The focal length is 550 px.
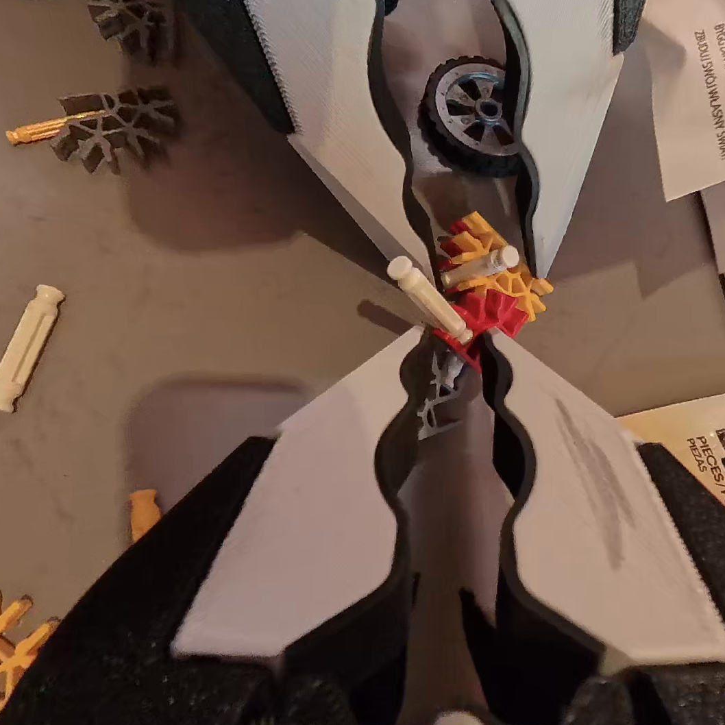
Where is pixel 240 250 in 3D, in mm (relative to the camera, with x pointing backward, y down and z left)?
(-175, -32, 33)

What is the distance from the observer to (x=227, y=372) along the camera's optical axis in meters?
0.162

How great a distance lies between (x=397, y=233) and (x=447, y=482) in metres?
0.071

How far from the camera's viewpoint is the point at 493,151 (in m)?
0.189

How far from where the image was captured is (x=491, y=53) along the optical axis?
21.2 cm

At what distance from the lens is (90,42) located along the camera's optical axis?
0.192 meters

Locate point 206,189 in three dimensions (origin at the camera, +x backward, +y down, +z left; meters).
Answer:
(-0.180, -0.051, 0.044)

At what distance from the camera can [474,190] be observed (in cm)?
19.1

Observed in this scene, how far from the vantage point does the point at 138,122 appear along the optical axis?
17.9 centimetres

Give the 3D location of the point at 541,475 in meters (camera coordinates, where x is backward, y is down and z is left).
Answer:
(-0.084, 0.018, -0.029)

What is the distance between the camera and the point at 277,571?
2.93 inches

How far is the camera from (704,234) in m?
0.195

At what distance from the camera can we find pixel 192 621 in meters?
0.069
